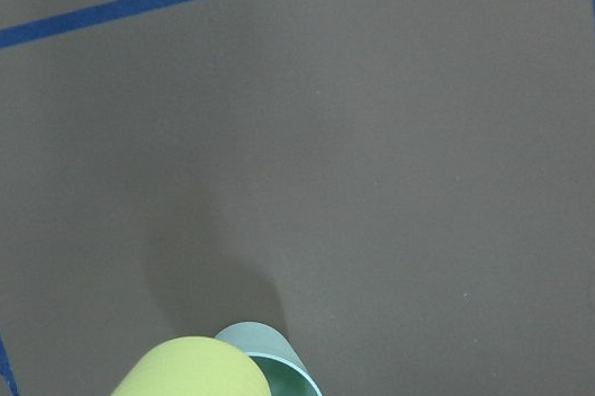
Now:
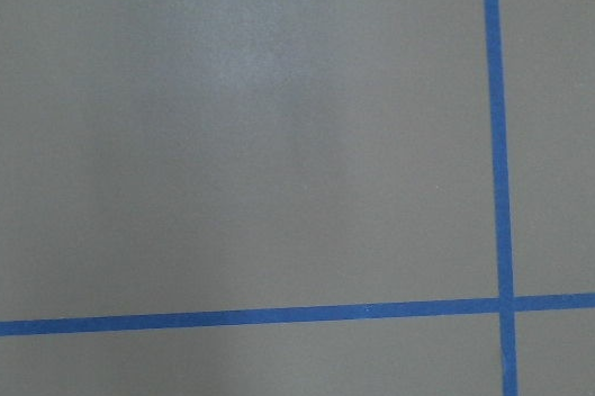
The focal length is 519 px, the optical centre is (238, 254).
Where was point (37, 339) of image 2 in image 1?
[50, 41]
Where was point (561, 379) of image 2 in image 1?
out of view
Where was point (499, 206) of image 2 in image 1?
out of view
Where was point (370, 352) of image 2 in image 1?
out of view
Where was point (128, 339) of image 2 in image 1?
[154, 20]
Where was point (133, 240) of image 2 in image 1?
out of view
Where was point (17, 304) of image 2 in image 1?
[16, 4]
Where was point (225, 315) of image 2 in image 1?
out of view
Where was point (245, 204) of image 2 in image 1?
out of view
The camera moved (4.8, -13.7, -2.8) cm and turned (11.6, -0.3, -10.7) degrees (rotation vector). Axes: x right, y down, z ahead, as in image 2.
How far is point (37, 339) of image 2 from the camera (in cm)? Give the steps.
Match in image 1: (50, 41)
Lens distortion: small
Without the rotation = (50, 41) rotated by (-11.6, 0.3, 10.7) degrees = (96, 127)
Disparity in y = 127 − 339 = -212 px
Pixels from centre = 127 − 254 = -127 px
Depth = (focal length × move down − pixels from centre × move ahead) ÷ disparity = (519 × (-13.7) − (-127) × (-2.8)) ÷ (-212) = (-7110.3 − 355.6) ÷ (-212) = -7465.9 ÷ (-212) = 35.2 cm
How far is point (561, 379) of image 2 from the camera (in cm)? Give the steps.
Match in image 1: out of view, so can't triangulate
Depth by eye ≈ 34.9 cm
